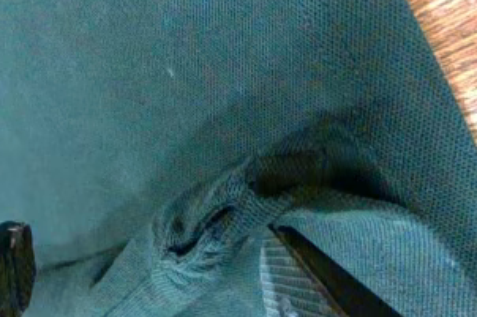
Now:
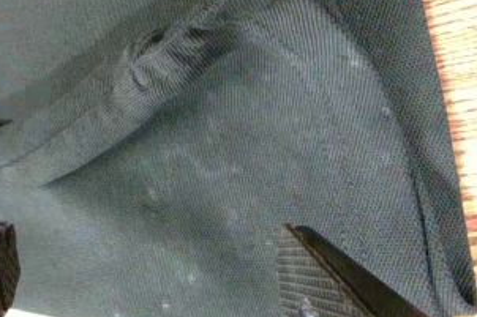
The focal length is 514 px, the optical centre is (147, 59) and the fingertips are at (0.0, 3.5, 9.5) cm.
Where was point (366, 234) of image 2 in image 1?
out of view
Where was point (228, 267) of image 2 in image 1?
out of view
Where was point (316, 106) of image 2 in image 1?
[370, 255]
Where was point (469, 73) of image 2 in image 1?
out of view
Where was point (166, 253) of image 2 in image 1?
out of view
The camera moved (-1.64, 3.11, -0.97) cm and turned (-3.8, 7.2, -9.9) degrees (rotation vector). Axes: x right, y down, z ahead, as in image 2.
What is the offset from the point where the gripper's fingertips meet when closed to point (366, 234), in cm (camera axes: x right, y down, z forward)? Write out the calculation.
In image 1: out of view, so can't triangulate
Depth by eye ~ 14.1 cm
Right of the camera = (x - centre x) * depth / focal length = (366 - 147) * 14.1 / 514 = 6.0 cm
Down from the camera = (y - centre y) * depth / focal length = (234 - 59) * 14.1 / 514 = 4.8 cm
From the fingertips = (right, down, depth) - fingertips = (6.0, 4.8, 14.1) - (0.0, 3.5, 9.5) = (6.0, 1.3, 4.6) cm
Between the fingers? no
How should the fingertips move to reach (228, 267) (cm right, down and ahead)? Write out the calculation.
In image 1: out of view, so can't triangulate
Depth by eye ~ 16.9 cm
Right of the camera = (x - centre x) * depth / focal length = (228 - 147) * 16.9 / 514 = 2.7 cm
Down from the camera = (y - centre y) * depth / focal length = (267 - 59) * 16.9 / 514 = 6.8 cm
From the fingertips = (right, down, depth) - fingertips = (2.7, 6.8, 16.9) - (0.0, 3.5, 9.5) = (2.7, 3.3, 7.4) cm
Between the fingers? no
